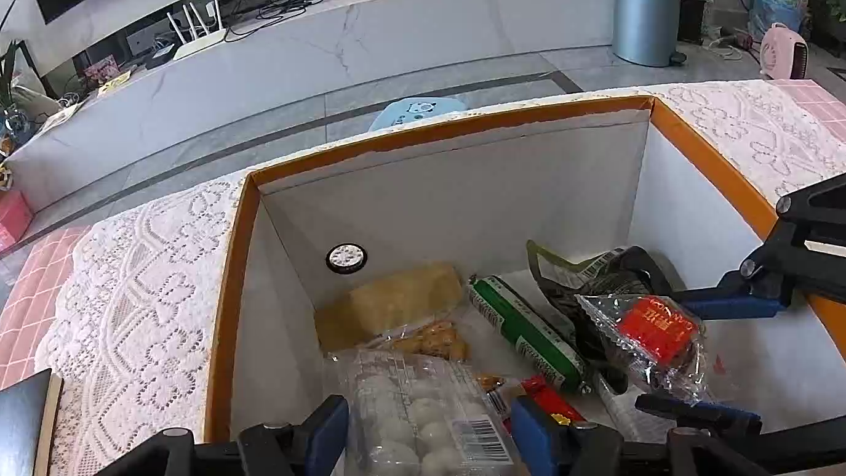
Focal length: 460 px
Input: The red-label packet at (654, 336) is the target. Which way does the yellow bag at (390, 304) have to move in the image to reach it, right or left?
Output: Right.
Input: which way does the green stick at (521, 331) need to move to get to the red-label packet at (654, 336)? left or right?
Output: Right.
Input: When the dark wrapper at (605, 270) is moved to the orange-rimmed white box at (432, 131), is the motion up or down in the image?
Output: Up.
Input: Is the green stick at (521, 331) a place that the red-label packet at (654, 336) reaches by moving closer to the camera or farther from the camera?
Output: Farther.
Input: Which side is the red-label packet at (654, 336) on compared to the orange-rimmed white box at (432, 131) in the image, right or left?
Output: Right.
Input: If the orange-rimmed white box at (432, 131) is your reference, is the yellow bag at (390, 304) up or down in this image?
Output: Down.
